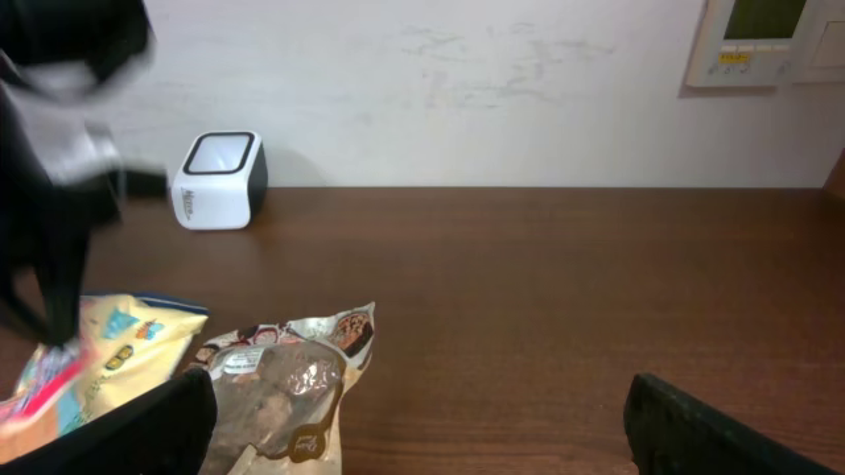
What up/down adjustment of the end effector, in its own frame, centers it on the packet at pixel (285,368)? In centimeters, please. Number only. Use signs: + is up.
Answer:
-12.8
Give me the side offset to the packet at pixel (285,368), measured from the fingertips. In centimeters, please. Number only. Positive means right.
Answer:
-9.0
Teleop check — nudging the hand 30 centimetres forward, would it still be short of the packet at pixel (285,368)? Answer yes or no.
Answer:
No.
